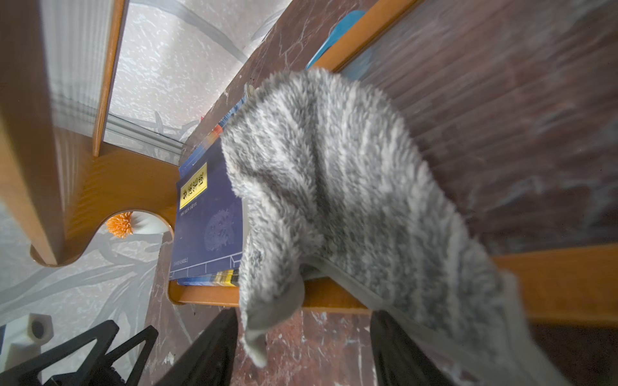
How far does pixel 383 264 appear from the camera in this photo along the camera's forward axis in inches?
3.84

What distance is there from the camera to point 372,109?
0.099 metres

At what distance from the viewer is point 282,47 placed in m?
0.309

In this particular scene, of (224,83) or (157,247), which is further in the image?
(157,247)

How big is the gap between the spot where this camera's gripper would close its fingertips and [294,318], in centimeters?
9.0

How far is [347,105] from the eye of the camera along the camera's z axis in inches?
4.11

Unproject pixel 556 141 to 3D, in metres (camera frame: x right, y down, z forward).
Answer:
(0.107, -0.021, 0.091)

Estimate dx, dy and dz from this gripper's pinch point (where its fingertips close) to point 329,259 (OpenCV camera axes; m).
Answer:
(0.014, -0.017, 0.025)

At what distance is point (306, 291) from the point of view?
0.142m

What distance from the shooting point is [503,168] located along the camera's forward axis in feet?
0.331

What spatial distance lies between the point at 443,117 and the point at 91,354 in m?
0.347

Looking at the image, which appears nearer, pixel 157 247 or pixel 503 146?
pixel 503 146

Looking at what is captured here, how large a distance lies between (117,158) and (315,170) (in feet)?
1.033

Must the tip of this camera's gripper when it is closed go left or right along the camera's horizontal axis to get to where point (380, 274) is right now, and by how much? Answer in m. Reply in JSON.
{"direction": "right", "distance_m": 0.035}

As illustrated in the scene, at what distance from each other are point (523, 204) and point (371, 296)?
7.6cm

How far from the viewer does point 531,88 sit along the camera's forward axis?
0.101 m

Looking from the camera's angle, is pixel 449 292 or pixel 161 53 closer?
pixel 449 292

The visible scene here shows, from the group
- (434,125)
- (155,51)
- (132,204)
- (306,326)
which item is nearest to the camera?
(434,125)

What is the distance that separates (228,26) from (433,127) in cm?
41.3

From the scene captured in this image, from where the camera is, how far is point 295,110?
0.112 meters

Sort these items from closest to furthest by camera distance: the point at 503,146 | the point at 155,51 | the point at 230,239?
the point at 503,146
the point at 230,239
the point at 155,51

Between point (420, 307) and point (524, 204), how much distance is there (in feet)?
0.203

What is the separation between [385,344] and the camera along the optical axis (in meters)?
0.080

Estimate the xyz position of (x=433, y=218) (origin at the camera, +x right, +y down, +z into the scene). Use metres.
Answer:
(0.049, 0.008, 0.080)

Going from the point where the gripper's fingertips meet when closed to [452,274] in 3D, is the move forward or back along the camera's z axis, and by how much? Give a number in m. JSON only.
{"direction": "back", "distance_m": 0.018}

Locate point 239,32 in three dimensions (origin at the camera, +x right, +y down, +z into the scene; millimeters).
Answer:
(-114, -276, 396)

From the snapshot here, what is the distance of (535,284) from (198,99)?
2.040ft
